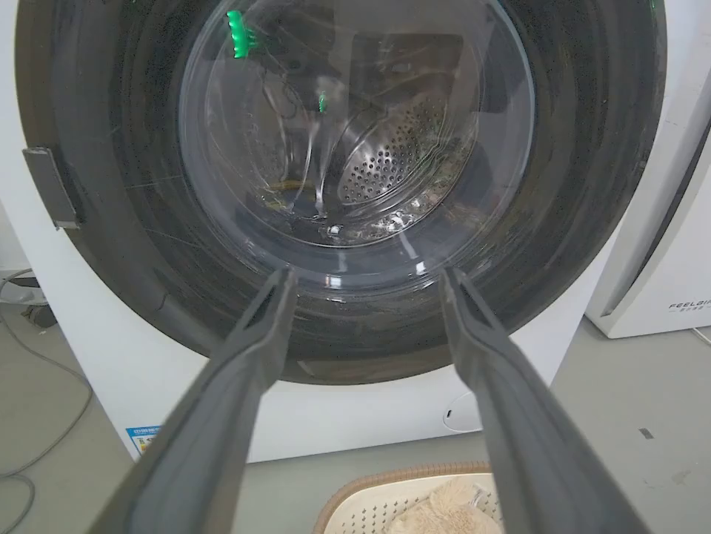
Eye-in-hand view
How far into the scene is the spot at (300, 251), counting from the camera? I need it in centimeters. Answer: approx. 38.9 cm
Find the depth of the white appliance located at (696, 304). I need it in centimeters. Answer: approx. 73.7 cm
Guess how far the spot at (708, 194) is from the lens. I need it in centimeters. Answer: approx. 56.8 cm
